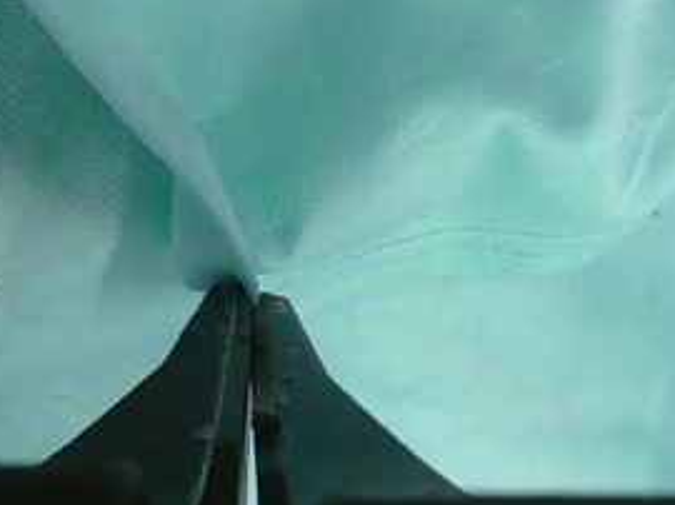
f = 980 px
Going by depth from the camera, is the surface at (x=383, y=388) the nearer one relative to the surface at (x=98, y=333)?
No
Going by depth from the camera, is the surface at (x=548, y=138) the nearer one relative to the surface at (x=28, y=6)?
No
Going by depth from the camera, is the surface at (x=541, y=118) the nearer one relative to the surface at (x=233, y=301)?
No
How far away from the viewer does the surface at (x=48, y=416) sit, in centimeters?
19.4
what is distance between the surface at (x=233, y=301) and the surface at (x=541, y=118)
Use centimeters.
8.2
